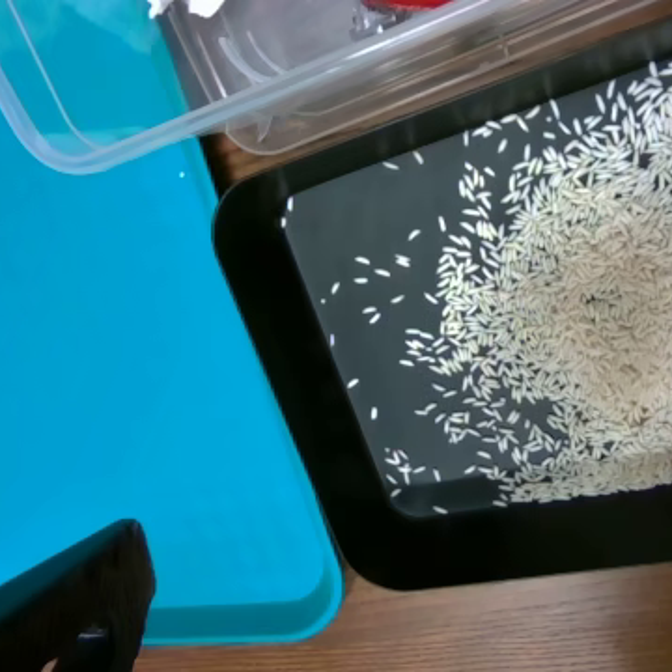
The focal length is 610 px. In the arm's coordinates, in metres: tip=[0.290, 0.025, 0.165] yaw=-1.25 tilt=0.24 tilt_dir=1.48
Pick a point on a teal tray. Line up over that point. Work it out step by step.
Teal tray: at (49, 400)
Going straight down, the gripper lands at: (505, 287)
Error right in the image: about -0.247 m
Error up in the image: about -0.082 m
Image right, in the arm's axes = (cos(yaw), sin(yaw)) = (cos(-1.25), sin(-1.25)) = (0.315, -0.949)
Image up, in the arm's axes = (-sin(yaw), cos(yaw)) = (0.949, 0.315)
Move = error right * image right + error up * image up = -0.247 * (0.315, -0.949) + (-0.082) * (0.949, 0.315) = (-0.156, 0.209) m
Target = tip + move = (0.290, 0.025) + (-0.156, 0.209) = (0.134, 0.234) m
Distance to move = sqrt((-0.156)^2 + 0.209^2) = 0.261 m
Lined up before moving (within 0.02 m)? 0.261 >= 0.02, so no
